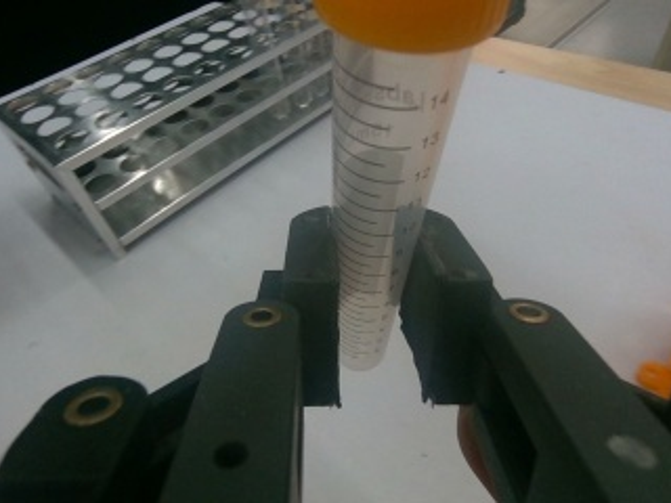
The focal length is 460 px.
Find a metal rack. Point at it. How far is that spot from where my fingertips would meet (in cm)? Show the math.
Where the fingertips would meet: at (370, 277), depth ≈ 11.2 cm
Metal rack: at (133, 133), depth ≈ 25.2 cm
Ahead = object depth − fingertip depth = 25.2 − 11.2 = 14.0 cm
Right of the fingertips ≈ -12.1 cm
Down from the fingertips ≈ -7.2 cm
Distance = √(ahead² + right² + down²) = √(14.0² + (-12.1)² + (-7.2)²) = 19.9 cm
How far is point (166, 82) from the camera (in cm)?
27.9
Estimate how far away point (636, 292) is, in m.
0.226
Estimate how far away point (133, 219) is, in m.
0.279
